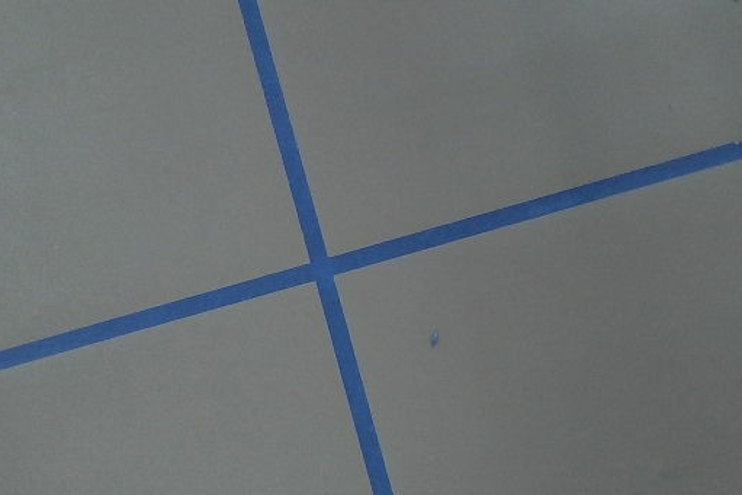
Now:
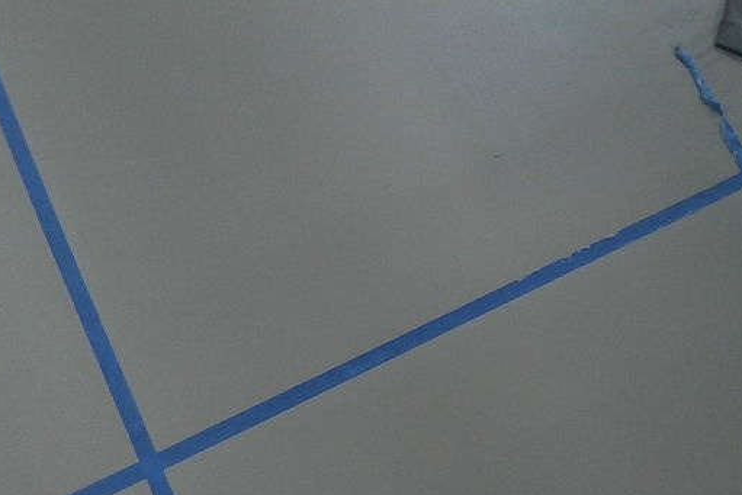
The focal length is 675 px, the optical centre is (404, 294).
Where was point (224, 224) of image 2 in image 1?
[427, 31]
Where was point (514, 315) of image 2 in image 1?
[723, 181]
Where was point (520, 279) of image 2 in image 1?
[737, 142]
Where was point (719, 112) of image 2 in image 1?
out of view
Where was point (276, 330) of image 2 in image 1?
[465, 153]
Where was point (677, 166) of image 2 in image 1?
out of view
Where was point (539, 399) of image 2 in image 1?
[733, 275]
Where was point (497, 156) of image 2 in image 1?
[737, 0]
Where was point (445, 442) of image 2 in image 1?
[623, 300]
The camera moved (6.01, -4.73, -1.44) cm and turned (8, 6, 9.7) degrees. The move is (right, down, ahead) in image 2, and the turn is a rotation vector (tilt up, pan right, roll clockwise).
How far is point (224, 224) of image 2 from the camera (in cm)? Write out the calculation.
Same point in image 1: (427, 31)
Lens distortion: small
Without the rotation = (427, 31) rotated by (-8, -6, -9.7) degrees = (322, 139)
Parallax in x = 322 − 224 = 98 px
Pixels from centre = 322 − 404 = -82 px
Depth = (focal length × move right − pixels from centre × move ahead) ÷ parallax = (675 × 6.01 − (-82) × (-1.44)) ÷ 98 = (4056.75 − 118.08) ÷ 98 = 3938.67 ÷ 98 = 40.2 cm
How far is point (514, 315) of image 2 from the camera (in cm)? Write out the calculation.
Same point in image 1: (723, 181)
Lens distortion: small
Without the rotation = (723, 181) rotated by (-8, -6, -9.7) degrees = (622, 235)
Parallax in x = 622 − 514 = 108 px
Pixels from centre = 622 − 404 = 218 px
Depth = (focal length × move right − pixels from centre × move ahead) ÷ parallax = (675 × 6.01 − 218 × (-1.44)) ÷ 108 = (4056.75 − (-313.92)) ÷ 108 = 4370.67 ÷ 108 = 40.5 cm
